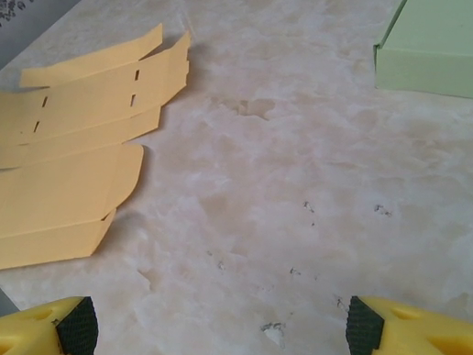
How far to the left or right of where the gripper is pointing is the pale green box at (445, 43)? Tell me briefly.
Taken left-right from the claw, the pale green box at (445, 43) is located 176 mm right.
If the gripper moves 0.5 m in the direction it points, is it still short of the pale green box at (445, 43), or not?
no
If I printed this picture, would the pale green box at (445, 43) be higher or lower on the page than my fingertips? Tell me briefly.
The pale green box at (445, 43) is higher in the picture.
